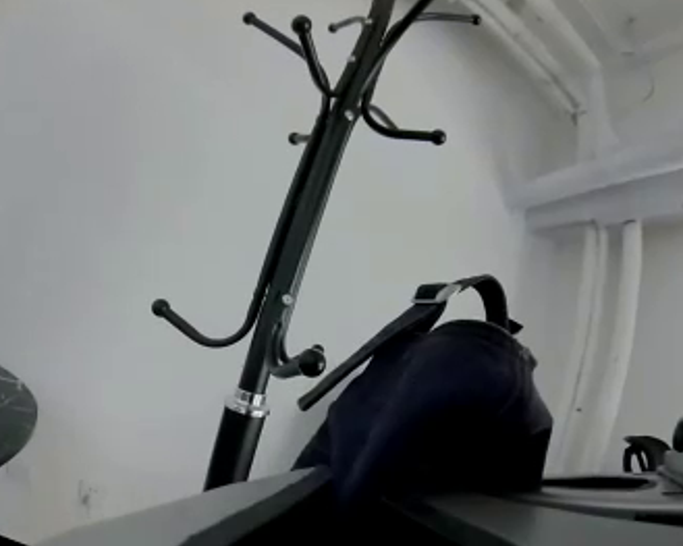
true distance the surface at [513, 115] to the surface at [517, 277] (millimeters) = 968
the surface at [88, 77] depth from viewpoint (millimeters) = 803
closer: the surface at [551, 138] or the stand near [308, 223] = stand near [308, 223]
